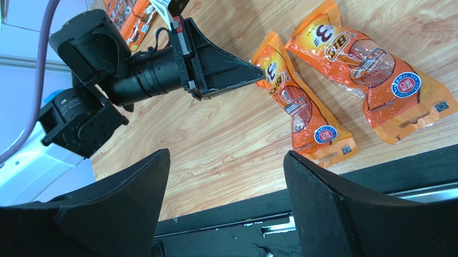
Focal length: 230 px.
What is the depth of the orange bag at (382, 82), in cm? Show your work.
Physical span ≈ 16.9 cm
Opposite edges: (310, 14), (427, 125)
Span in pixels = √((427 - 310)² + (125 - 14)²) = 161 px
Depth = focal length · physical span / span in pixels = 230 · 16.9 / 161 = 24.1 cm
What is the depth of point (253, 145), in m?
0.370
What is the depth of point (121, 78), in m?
0.289
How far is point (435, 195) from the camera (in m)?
0.229
